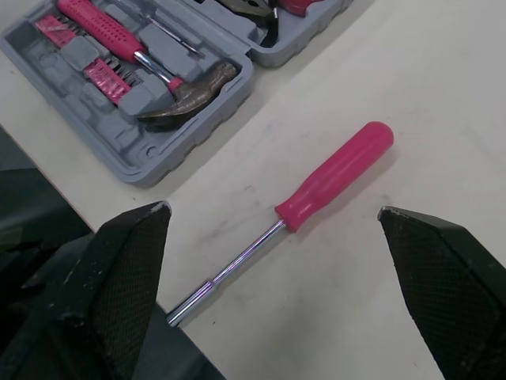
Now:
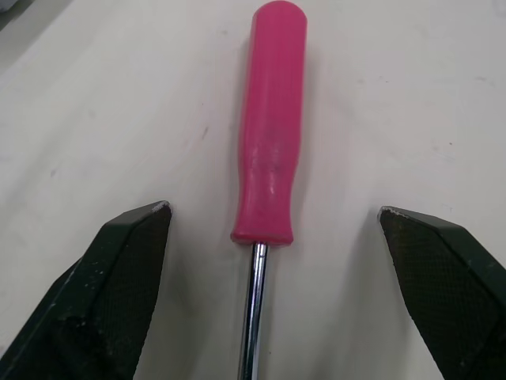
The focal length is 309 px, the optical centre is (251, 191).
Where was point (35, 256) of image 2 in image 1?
[299, 170]
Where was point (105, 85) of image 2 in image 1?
[343, 95]
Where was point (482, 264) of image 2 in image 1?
on the gripper
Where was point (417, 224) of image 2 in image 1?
on the gripper
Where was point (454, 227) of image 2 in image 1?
on the gripper
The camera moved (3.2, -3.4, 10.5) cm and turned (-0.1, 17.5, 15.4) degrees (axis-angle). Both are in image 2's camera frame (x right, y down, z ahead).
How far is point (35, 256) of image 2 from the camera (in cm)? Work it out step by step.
Match in image 1: (299, 170)
Lens distortion: small
Without the rotation = (299, 170) rotated by (0.1, -17.5, -15.4) degrees = (198, 170)
Shift in x = 198 - 35 = 163 px
Pixels from centre = 198 - 251 = -53 px
Depth = (focal length × move right - pixels from centre × move ahead) / shift = (309 × 3.2 - (-53) × 10.5) / 163 = (988.8 - (-556.5)) / 163 = 1545.3 / 163 = 9.5 cm
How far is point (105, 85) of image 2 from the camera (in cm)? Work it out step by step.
Match in image 1: (343, 95)
Lens distortion: small
Without the rotation = (343, 95) rotated by (0.1, -17.5, -15.4) degrees = (219, 89)
Shift in x = 219 - 105 = 114 px
Pixels from centre = 219 - 251 = -32 px
Depth = (focal length × move right - pixels from centre × move ahead) / shift = (309 × 3.2 - (-32) × 10.5) / 114 = (988.8 - (-336)) / 114 = 1324.8 / 114 = 11.6 cm
